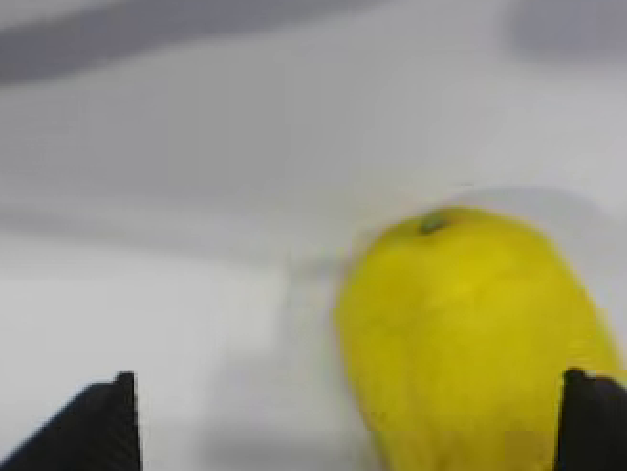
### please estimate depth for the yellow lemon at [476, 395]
14 cm.

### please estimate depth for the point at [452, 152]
19 cm.

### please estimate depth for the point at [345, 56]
18 cm.

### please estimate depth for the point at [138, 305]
18 cm.

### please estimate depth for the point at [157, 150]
17 cm.

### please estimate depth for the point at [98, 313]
17 cm.

